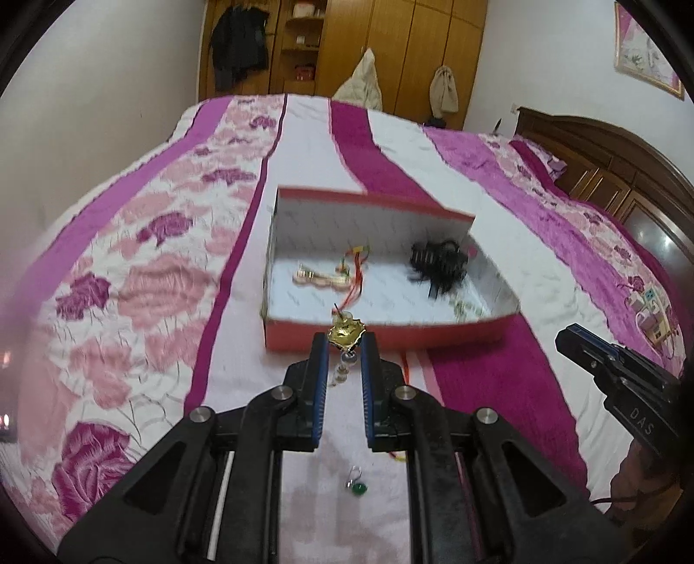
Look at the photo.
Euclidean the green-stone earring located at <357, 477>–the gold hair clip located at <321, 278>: 208 millimetres
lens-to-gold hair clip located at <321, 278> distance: 299 millimetres
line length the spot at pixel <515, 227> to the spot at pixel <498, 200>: 184 millimetres
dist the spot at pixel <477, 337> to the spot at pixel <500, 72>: 2700 millimetres
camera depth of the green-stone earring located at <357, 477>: 152 millimetres
